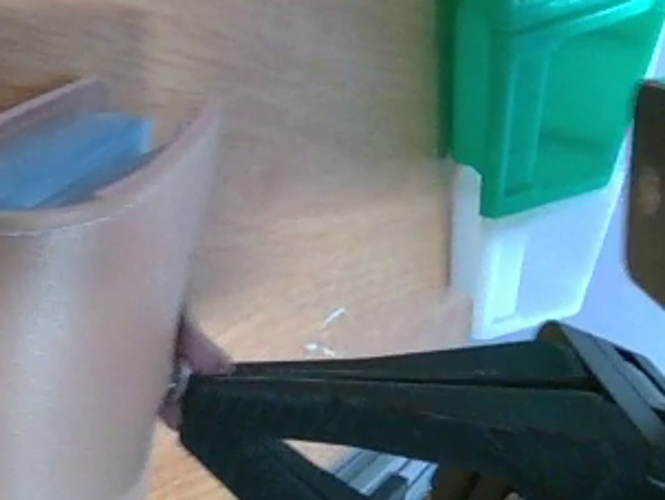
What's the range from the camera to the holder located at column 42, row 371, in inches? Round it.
5 in
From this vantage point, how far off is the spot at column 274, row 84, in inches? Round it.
10 in
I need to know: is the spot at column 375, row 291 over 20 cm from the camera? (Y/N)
Y
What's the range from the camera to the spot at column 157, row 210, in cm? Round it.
13 cm
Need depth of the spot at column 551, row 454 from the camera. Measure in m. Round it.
0.15 m
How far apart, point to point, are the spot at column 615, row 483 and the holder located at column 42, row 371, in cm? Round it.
10 cm
